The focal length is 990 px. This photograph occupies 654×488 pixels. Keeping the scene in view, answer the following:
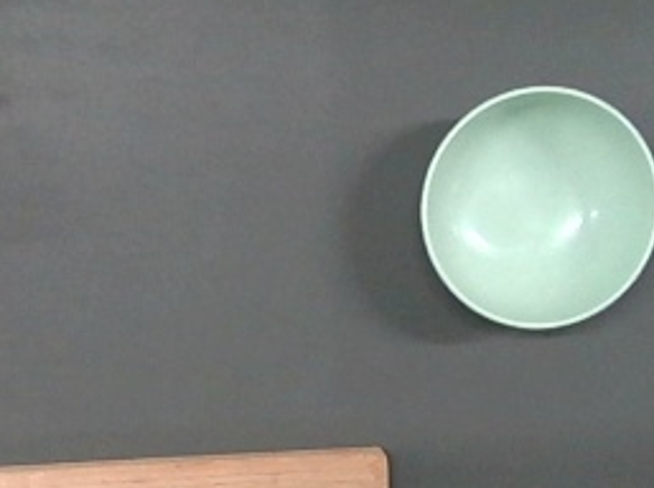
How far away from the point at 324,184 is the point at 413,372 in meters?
0.130

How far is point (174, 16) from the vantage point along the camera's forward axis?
23.60 inches

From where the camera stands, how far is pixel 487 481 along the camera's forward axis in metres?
0.631

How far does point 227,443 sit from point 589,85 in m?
0.312

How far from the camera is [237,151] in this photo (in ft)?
1.989

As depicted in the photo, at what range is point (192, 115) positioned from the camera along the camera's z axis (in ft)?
1.976

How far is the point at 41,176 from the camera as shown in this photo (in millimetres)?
593

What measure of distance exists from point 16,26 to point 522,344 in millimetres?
367

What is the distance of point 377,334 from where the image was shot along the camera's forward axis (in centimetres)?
62.0

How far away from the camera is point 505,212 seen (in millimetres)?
614

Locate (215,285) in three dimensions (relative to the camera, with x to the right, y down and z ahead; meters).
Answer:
(-0.070, 0.026, 0.607)

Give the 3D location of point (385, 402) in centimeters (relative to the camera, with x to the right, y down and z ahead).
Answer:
(3.6, 10.0, 62.1)

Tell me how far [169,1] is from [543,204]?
256mm

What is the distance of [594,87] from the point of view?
631mm

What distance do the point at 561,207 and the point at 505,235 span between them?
1.44 inches

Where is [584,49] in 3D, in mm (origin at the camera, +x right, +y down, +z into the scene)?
(153, -116, 629)

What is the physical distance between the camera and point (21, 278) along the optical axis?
23.34 inches

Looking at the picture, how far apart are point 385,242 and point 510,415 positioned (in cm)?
13.5
